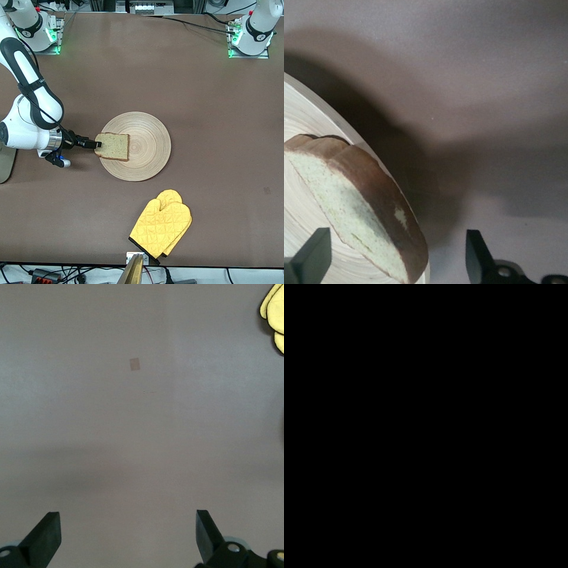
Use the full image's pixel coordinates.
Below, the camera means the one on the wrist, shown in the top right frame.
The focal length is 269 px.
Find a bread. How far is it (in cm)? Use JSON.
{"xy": [362, 196], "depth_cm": 14.4}
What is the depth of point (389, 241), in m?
0.155
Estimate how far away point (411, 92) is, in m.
0.178
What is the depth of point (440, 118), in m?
0.176
